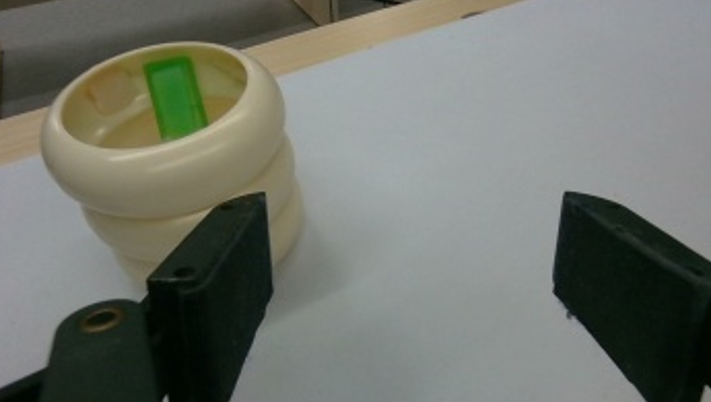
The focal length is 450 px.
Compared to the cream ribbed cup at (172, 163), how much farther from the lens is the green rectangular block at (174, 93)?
roughly 54 mm

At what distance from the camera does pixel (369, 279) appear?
roughly 244 mm

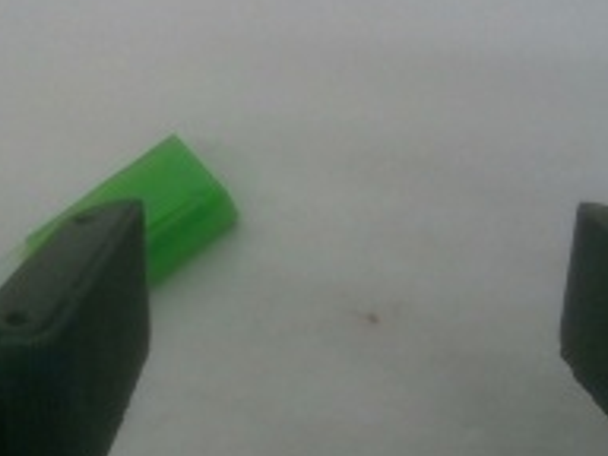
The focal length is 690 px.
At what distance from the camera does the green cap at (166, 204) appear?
roughly 149 mm

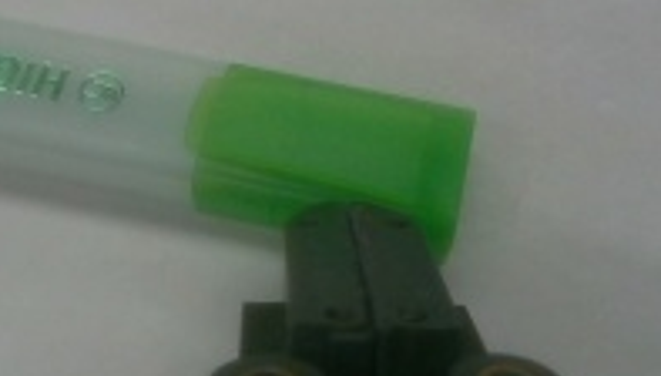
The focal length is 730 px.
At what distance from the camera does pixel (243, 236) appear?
roughly 120 mm

